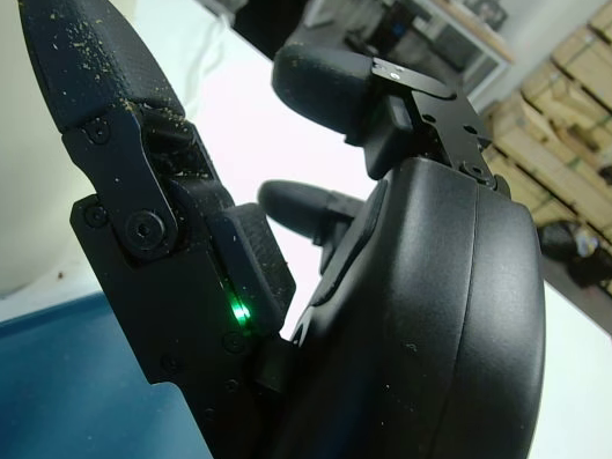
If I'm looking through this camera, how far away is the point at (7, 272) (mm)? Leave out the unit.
166
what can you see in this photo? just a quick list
black robot fingers, white surface, flat blue thing, wooden crates or pallets
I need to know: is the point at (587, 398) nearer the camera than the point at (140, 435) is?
no
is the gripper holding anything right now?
no, there's nothing visible between its fingers.
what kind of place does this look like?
it looks like a workshop or lab, with a bright white work surface.
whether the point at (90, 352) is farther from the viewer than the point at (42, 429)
yes
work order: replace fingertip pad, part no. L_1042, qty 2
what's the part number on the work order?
the part number is L_1042.
